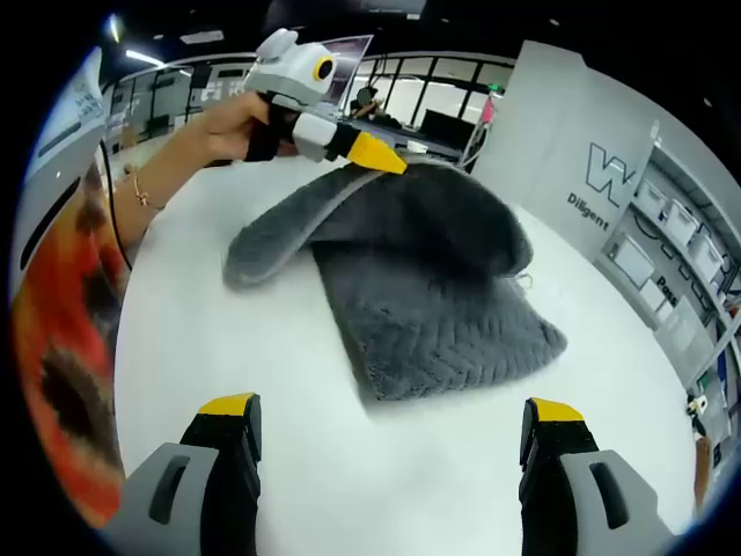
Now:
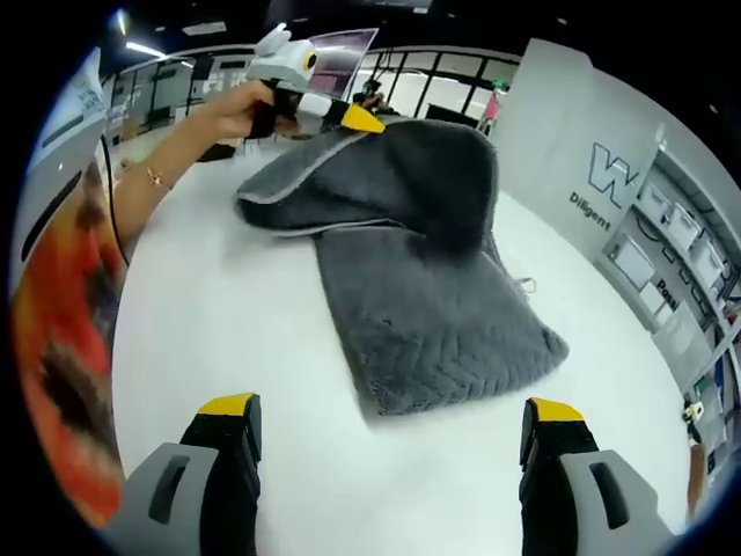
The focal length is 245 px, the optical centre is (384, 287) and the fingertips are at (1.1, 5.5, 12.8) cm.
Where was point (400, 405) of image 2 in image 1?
[397, 390]
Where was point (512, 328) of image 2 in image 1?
[509, 321]
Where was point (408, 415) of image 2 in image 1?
[406, 400]
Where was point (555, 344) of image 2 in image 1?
[553, 336]
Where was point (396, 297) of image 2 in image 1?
[395, 290]
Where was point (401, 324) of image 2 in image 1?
[398, 313]
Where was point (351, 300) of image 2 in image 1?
[349, 292]
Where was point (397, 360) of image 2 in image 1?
[395, 347]
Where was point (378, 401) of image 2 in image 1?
[375, 386]
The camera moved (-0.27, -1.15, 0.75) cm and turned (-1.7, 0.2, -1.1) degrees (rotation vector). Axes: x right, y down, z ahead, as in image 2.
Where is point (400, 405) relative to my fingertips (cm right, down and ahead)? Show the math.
Same point in image 1: (397, 390)
Lens distortion: too large to triangulate
Depth ~ 14.7 cm
Right of the camera ~ 1.0 cm
Down from the camera ~ 7.7 cm
From the fingertips = (right, down, depth) - fingertips = (1.0, 7.7, 14.7) - (1.1, 5.5, 12.8) = (-0.1, 2.2, 1.9) cm
Is that point where the fingertips would close? no
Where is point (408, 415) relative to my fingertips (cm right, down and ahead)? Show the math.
Same point in image 1: (406, 400)
Lens distortion: too large to triangulate
Depth ~ 16.1 cm
Right of the camera ~ 1.7 cm
Down from the camera ~ 9.3 cm
From the fingertips = (right, down, depth) - fingertips = (1.7, 9.3, 16.1) - (1.1, 5.5, 12.8) = (0.6, 3.8, 3.3) cm
Is that point where the fingertips would close? no
